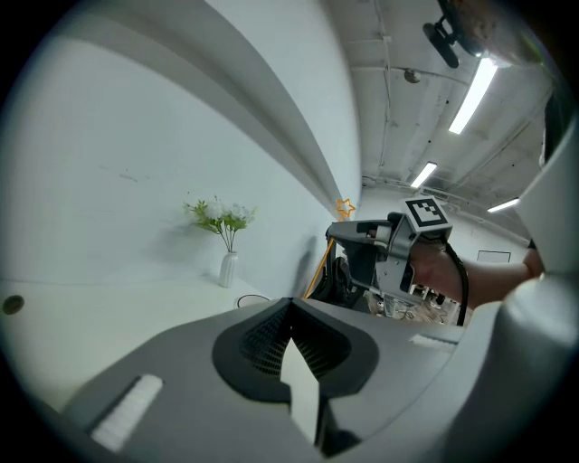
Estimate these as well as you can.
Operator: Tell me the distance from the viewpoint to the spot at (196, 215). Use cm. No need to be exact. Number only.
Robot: 30
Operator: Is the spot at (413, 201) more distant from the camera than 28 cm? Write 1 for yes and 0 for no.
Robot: 0
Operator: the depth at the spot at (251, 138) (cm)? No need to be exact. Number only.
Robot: 49
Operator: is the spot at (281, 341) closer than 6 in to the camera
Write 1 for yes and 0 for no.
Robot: 1
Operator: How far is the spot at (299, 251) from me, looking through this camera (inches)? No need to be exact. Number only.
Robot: 47
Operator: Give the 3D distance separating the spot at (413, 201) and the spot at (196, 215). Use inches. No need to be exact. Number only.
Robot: 17
